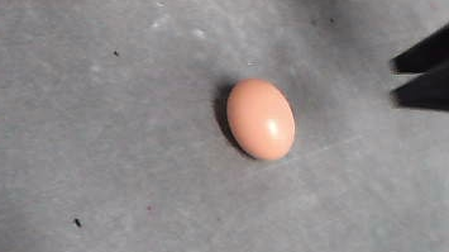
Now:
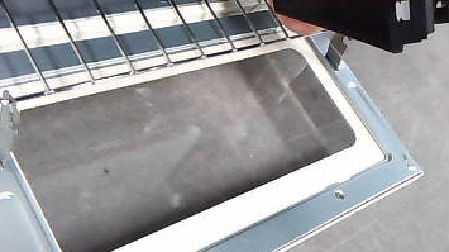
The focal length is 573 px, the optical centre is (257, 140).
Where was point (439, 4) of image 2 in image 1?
moved
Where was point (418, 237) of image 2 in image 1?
[397, 157]
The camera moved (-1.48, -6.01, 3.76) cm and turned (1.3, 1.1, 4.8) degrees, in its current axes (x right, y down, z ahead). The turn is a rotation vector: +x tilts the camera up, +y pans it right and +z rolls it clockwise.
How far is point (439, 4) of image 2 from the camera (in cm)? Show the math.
Same point in image 1: it moved, so can't triangulate
Depth by eye ≈ 30.3 cm
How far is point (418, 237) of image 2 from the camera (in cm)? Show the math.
Same point in image 1: (397, 157)
Lens distortion: small
Without the rotation = (397, 157) rotated by (-1.3, -1.1, -4.8) degrees = (387, 159)
Parallax in y = 159 - 237 = -78 px
Pixels from centre = 159 - 140 = 19 px
Depth = (focal length · move down - pixels from centre · move ahead) / parallax = (573 · (-6.01) - 19 · 3.76) / (-78) = (-3443.73 - 71.44) / (-78) = -3515.17 / (-78) = 45.1 cm
